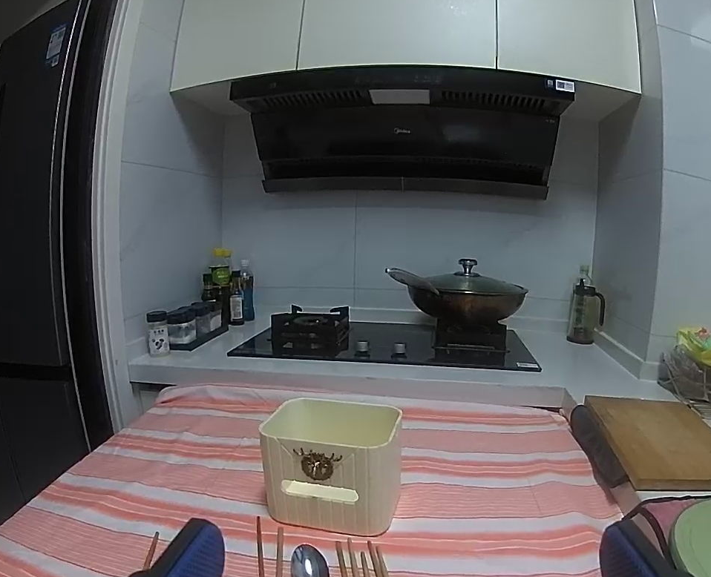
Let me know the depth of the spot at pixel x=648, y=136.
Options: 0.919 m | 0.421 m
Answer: 0.919 m
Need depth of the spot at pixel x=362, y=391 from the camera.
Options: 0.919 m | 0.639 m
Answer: 0.919 m
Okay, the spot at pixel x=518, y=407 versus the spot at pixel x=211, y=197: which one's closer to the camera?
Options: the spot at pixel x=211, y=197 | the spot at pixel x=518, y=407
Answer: the spot at pixel x=518, y=407
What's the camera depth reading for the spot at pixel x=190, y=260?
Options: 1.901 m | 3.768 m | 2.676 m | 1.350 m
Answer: 1.350 m
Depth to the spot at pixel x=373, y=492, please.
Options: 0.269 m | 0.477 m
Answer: 0.477 m
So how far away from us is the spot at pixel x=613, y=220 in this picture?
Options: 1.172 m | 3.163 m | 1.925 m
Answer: 1.172 m
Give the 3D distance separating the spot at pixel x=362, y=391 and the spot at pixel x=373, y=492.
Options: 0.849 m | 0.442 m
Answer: 0.442 m
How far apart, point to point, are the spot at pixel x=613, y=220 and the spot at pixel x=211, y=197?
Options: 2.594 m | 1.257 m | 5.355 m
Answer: 1.257 m
